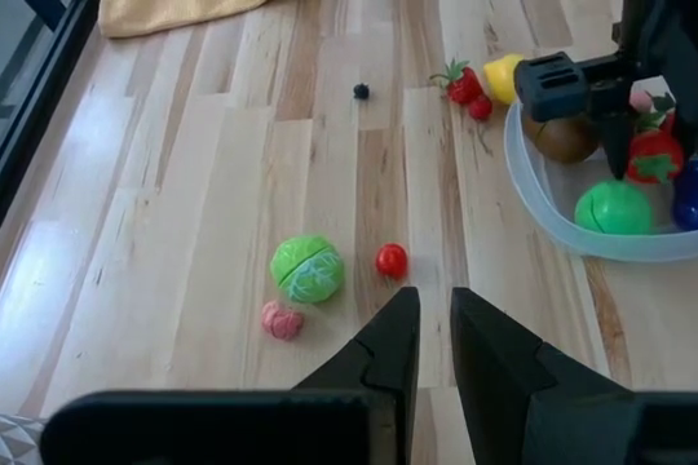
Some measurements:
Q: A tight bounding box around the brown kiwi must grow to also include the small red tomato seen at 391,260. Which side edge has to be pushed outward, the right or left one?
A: Left
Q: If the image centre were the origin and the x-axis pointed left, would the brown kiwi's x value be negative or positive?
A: Negative
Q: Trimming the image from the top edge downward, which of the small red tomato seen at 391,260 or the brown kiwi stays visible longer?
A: The small red tomato
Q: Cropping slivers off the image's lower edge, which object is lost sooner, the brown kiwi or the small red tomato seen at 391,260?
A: The small red tomato
